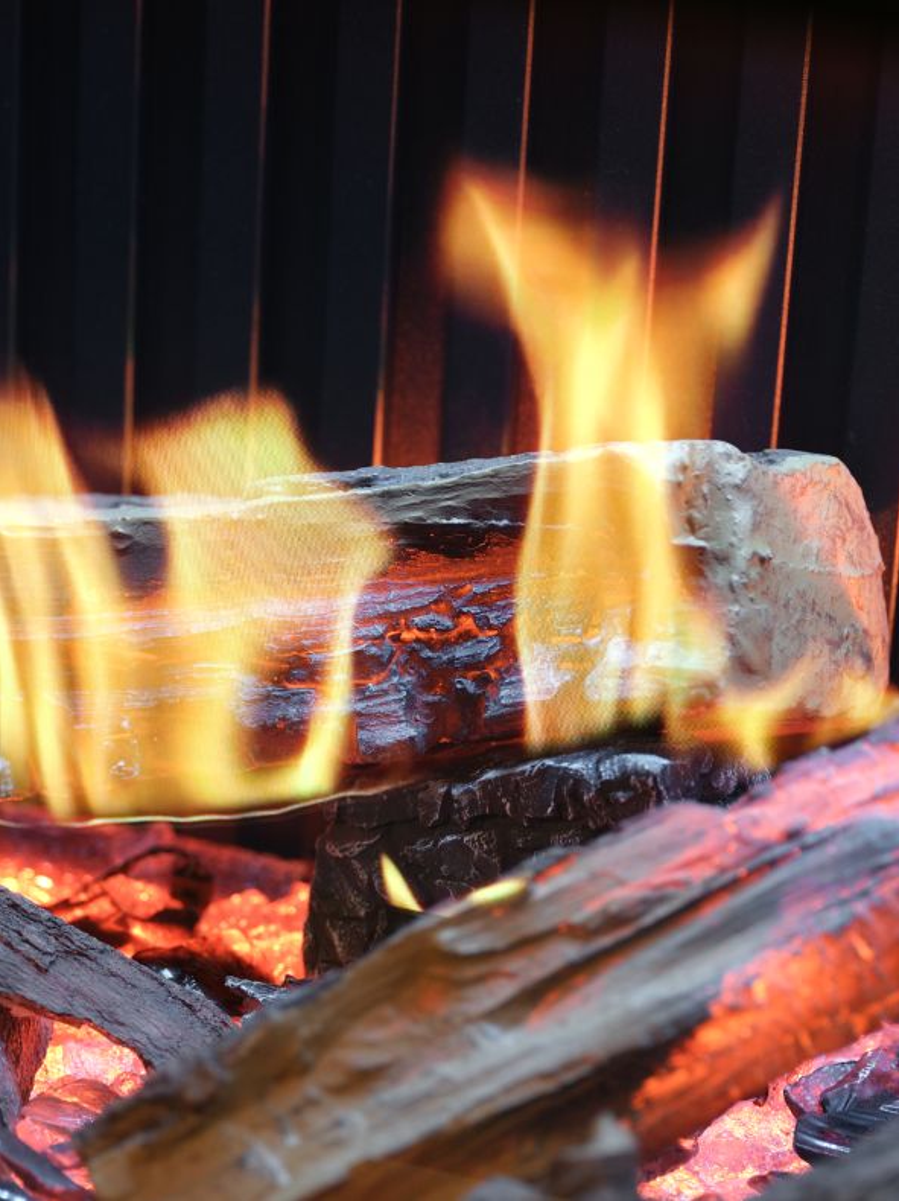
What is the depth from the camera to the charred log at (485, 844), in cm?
150.7
